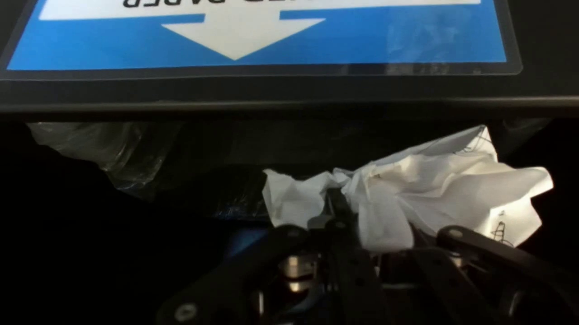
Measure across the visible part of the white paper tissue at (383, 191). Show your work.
True span ≈ 13.2 cm
Endpoints: (263, 197), (551, 183)
Span in the image = √((551 − 263)² + (197 − 183)²) = 288 px
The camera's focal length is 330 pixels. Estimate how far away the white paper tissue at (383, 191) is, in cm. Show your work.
Distance from the camera = focal length × true span / span in the image = 330 × 13.2 / 288 = 15.1 cm
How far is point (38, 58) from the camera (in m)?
0.20
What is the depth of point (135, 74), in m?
0.19
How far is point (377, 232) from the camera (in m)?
0.12
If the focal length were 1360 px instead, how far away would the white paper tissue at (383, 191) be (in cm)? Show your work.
Distance from the camera = focal length × true span / span in the image = 1360 × 13.2 / 288 = 62.3 cm
